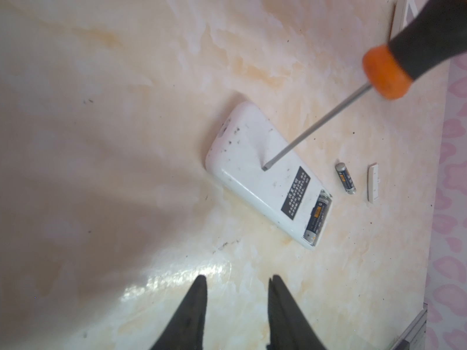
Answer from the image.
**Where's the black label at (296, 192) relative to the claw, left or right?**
Right

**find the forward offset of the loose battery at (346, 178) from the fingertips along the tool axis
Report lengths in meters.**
0.134 meters

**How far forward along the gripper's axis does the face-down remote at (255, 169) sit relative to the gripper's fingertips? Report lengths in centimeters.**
5.5 centimeters

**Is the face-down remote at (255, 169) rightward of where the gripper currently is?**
Yes

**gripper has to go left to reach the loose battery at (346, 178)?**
No

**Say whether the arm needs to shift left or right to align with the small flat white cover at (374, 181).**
Right

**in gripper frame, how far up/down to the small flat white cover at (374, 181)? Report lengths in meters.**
Down 0.044 meters

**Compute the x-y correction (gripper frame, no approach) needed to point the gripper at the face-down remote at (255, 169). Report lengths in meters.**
Right 0.014 meters, then up 0.033 meters

